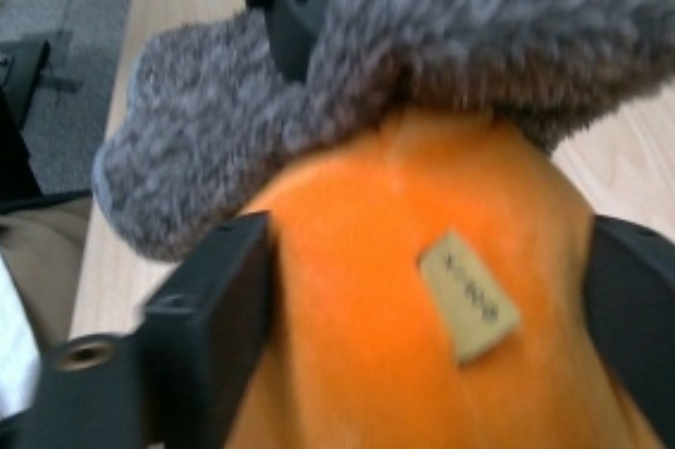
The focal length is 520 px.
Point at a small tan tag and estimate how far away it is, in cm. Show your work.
Position in the image: (471, 294)
Opposite edges: (426, 250), (493, 343)
Size in the image = sqrt((493 - 426)^2 + (343 - 250)^2) = 115 px
True size ≈ 2.0 cm
Depth = focal length * true size / size in the image = 520 * 2.0 / 115 = 9.0 cm
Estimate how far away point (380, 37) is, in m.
0.090
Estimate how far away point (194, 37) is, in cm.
11.8
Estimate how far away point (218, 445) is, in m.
0.066
